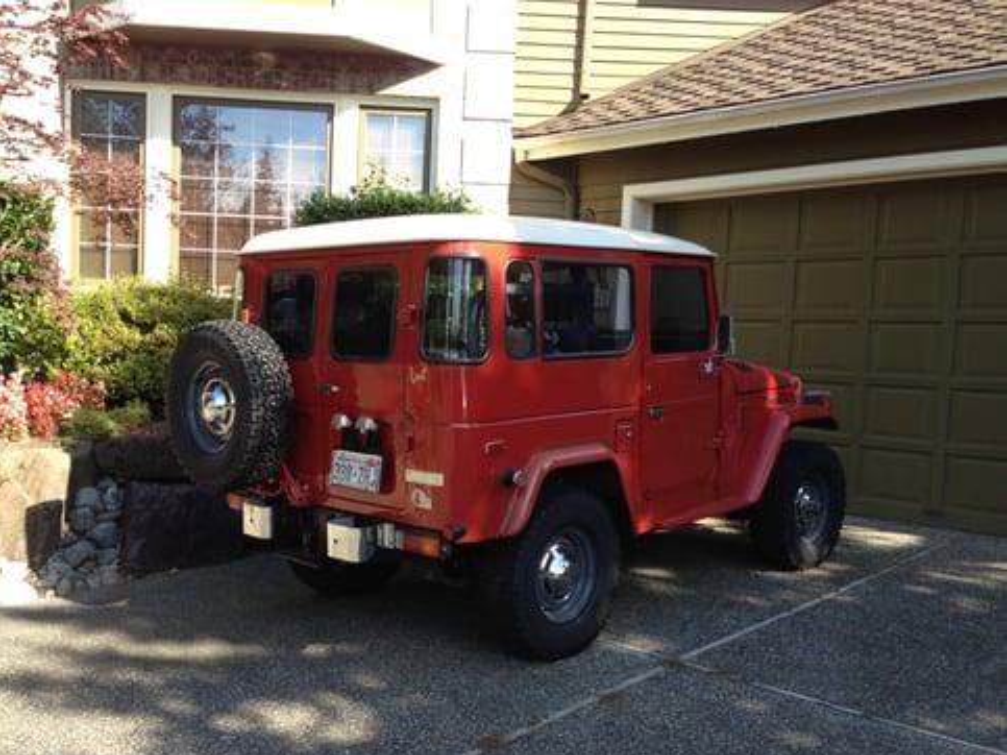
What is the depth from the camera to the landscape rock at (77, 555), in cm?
699.2
